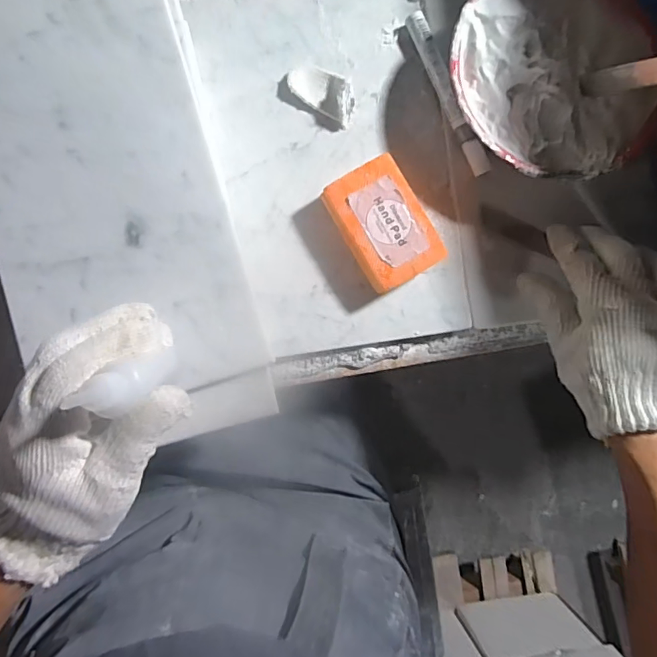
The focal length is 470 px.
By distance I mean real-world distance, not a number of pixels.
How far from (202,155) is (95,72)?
0.09 m

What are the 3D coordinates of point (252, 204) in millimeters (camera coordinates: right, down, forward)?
(-63, -103, 363)

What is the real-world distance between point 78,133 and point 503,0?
323mm

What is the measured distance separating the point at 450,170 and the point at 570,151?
85mm

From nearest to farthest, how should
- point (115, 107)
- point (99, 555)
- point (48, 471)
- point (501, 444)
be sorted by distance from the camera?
point (48, 471) < point (115, 107) < point (99, 555) < point (501, 444)

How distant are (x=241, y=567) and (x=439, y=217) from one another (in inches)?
12.24

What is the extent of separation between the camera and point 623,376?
1.084 feet

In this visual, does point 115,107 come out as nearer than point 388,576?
Yes

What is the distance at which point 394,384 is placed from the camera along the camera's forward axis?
1209 mm

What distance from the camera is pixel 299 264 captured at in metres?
0.37

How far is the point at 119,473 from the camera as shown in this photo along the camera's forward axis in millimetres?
236

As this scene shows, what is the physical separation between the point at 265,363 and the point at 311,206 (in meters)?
0.14

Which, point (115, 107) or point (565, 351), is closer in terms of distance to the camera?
point (115, 107)

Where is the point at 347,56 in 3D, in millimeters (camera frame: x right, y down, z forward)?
(15, -232, 370)

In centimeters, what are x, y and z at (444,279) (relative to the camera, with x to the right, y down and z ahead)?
(9.2, -4.4, 38.8)

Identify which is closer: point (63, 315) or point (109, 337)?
point (109, 337)

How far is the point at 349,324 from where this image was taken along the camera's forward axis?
1.252ft

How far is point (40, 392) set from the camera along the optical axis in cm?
21.7

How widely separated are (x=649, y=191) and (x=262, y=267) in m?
0.34

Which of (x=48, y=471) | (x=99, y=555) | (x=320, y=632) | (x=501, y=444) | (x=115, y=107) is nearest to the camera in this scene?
(x=48, y=471)

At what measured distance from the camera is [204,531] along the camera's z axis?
412mm

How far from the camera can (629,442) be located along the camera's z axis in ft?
1.07

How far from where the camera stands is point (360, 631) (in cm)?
38.0
